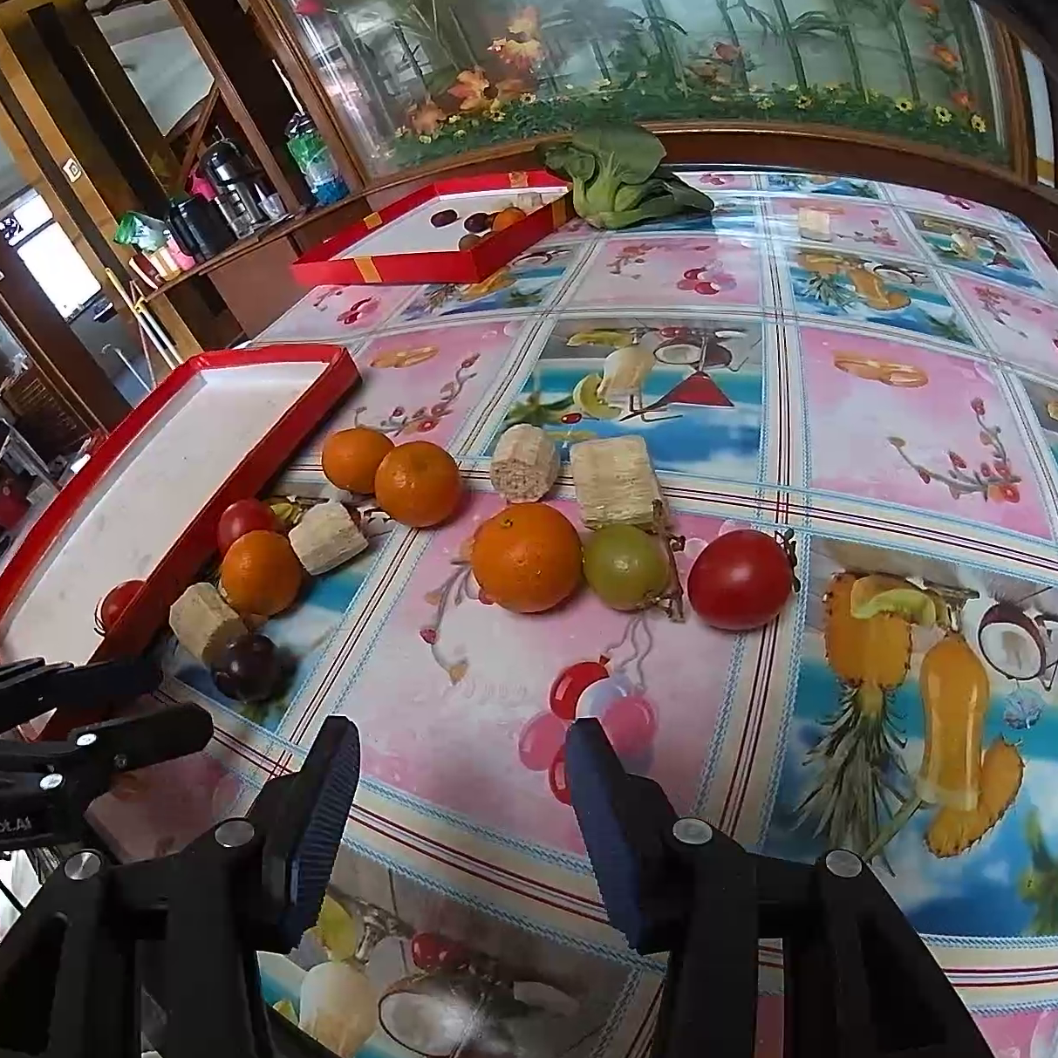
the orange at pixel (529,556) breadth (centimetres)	3.6
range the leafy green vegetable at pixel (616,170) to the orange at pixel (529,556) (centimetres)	39.1
